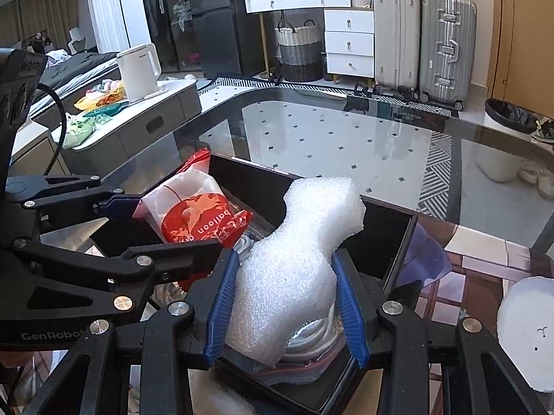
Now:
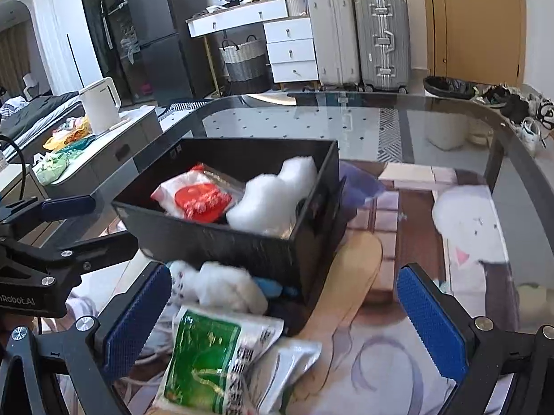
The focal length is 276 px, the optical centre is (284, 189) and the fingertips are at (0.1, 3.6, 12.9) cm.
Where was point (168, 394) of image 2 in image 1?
out of view
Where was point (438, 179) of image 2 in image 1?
[511, 262]
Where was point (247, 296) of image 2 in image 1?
out of view
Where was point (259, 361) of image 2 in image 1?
out of view
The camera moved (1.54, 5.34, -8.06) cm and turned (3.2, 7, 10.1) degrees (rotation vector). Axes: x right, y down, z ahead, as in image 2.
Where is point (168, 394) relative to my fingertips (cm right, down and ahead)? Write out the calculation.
In image 1: out of view, so can't triangulate
Depth ≈ 12.4 cm
Right of the camera ≈ -7.2 cm
Down from the camera ≈ 12.7 cm
Offset = (right, down, depth) - fingertips = (-7.2, 12.7, 12.4) - (0.1, 3.6, 12.9) = (-7.3, 9.1, -0.5) cm
Between the fingers? no
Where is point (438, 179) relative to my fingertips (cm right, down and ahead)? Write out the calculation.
In image 1: (511, 262)
Lens distortion: too large to triangulate
Depth ≈ 28.4 cm
Right of the camera ≈ 17.8 cm
Down from the camera ≈ -1.2 cm
Offset = (right, down, depth) - fingertips = (17.8, -1.2, 28.4) - (0.1, 3.6, 12.9) = (17.7, -4.8, 15.5) cm
Between the fingers? no
